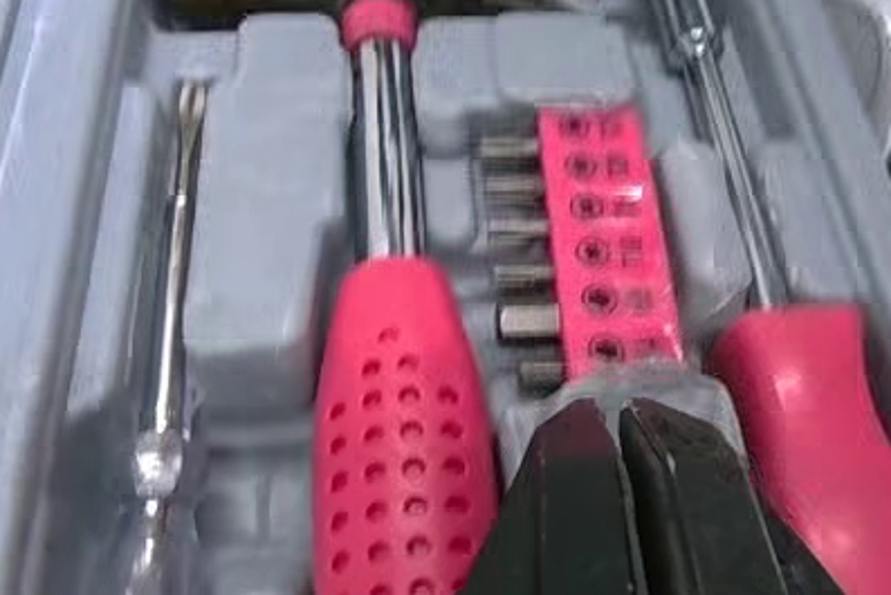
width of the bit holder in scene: 1.6 centimetres
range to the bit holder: 11.9 centimetres
